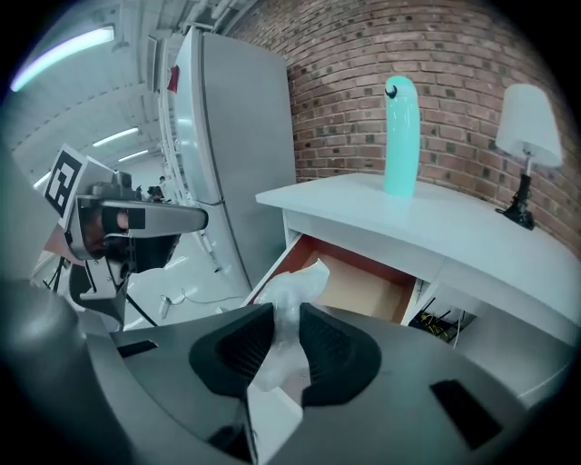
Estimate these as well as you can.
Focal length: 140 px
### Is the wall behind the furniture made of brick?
Yes, the wall is brick.

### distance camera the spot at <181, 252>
1364 millimetres

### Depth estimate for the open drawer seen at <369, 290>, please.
296 millimetres

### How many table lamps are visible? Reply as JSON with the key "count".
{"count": 1}

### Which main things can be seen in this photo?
A white desk with an open drawer, a lamp, a teal rounded column-shaped object, a tall refrigerator, a brick wall, a black gripper holding something white, and another robotic device are in view.

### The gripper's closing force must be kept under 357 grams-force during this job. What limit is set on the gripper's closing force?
The closing force must stay under 357 grams-force.

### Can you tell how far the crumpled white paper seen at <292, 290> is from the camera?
119 millimetres

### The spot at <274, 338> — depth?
101 millimetres

